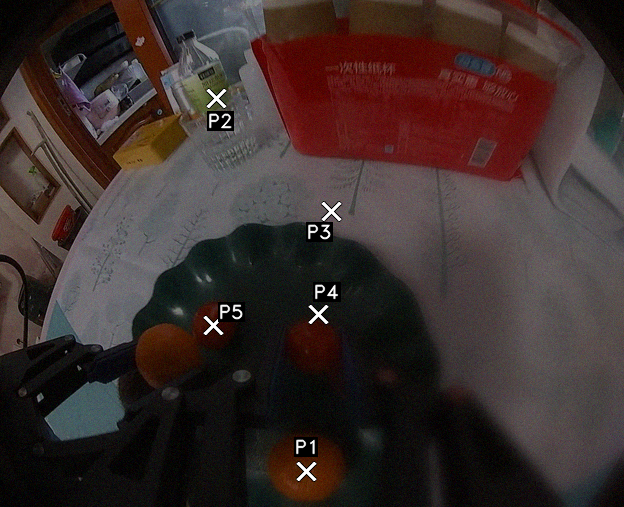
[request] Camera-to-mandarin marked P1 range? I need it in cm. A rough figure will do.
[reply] 9cm.
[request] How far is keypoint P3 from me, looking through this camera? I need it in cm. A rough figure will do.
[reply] 21cm.
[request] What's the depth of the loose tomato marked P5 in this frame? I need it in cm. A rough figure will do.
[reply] 15cm.
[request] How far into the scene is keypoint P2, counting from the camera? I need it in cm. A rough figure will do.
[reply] 29cm.
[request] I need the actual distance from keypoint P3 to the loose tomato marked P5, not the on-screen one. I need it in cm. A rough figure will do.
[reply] 14cm.
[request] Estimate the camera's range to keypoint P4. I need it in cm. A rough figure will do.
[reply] 16cm.
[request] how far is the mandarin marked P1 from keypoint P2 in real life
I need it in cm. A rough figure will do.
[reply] 46cm.
